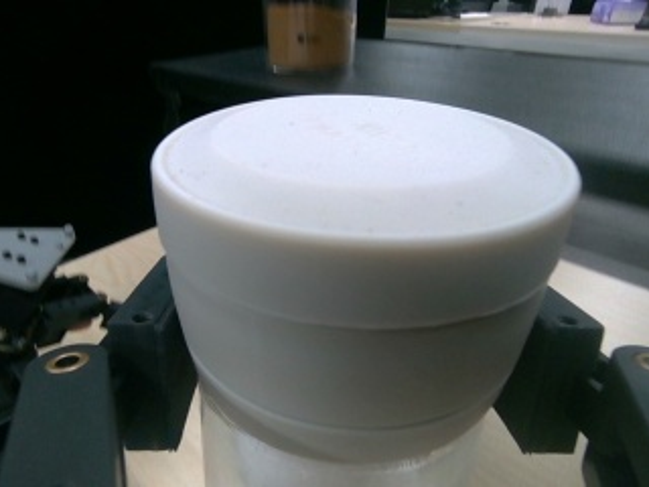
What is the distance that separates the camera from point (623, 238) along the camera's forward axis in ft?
5.572

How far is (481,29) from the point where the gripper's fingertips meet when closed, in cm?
179.6

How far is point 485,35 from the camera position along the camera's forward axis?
1.628 m

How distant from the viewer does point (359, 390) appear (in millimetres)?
59

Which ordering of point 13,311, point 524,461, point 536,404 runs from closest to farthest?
point 536,404 → point 13,311 → point 524,461

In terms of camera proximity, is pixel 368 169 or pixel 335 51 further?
pixel 335 51

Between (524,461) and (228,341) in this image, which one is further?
(524,461)

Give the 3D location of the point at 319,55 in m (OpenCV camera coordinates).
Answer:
(-0.003, -0.109, 0.255)

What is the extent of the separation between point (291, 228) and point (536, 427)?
60 mm

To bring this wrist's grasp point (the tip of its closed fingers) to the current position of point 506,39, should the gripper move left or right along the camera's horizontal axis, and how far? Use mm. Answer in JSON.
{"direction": "right", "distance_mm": 632}

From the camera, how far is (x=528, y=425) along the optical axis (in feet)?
0.260

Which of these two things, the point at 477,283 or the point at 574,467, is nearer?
the point at 477,283

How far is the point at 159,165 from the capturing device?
60mm

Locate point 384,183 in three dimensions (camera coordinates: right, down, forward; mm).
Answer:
(8, -8, 59)

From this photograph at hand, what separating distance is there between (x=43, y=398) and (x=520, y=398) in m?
0.076

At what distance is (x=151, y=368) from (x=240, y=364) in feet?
0.064

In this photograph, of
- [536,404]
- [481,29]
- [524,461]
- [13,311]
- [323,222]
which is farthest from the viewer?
[481,29]

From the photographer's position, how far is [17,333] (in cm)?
20.1

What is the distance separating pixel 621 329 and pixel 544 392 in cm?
35.5

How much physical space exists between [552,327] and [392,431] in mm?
31

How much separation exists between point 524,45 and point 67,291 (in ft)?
5.580

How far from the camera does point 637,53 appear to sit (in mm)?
1335

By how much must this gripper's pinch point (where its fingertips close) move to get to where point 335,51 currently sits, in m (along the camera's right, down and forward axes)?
(0.006, -0.118, 0.145)

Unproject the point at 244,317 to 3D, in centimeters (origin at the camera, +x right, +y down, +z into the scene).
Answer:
(-1.0, 0.9, 5.6)

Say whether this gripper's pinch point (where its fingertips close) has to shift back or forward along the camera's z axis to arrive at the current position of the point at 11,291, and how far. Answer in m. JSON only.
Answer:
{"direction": "forward", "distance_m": 0.084}

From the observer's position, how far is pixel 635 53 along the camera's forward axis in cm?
134.0

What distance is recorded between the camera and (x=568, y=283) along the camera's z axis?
0.412 metres
